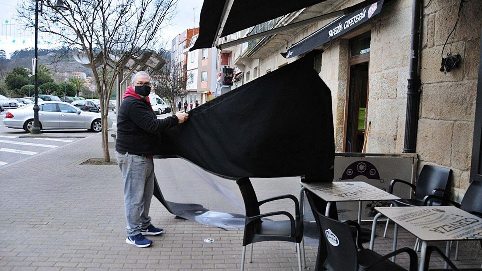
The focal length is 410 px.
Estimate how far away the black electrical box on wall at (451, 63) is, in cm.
523.8
